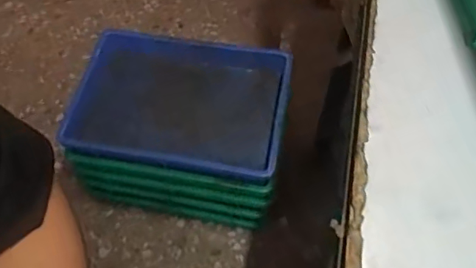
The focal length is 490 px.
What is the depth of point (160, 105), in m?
0.844
